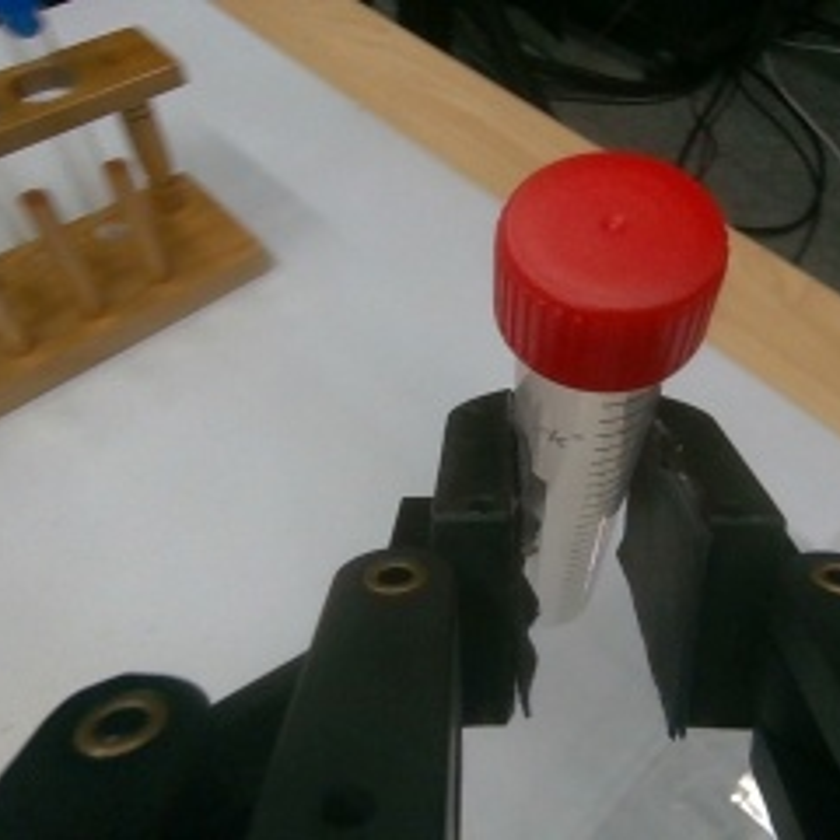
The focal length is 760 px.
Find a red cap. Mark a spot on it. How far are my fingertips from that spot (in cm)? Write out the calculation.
Where the fingertips would meet: pixel (559, 463), depth ≈ 11.2 cm
Red cap: pixel (610, 236), depth ≈ 5.8 cm
Ahead = object depth - fingertip depth = 5.8 - 11.2 = -5.4 cm
Right of the fingertips ≈ 0.0 cm
Down from the fingertips ≈ -2.0 cm
Total distance = √(ahead² + right² + down²) = √((-5.4)² + 0.0² + (-2.0)²) = 5.8 cm
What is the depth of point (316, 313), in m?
0.33
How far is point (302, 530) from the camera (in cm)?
27.2
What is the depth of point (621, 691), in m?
0.25
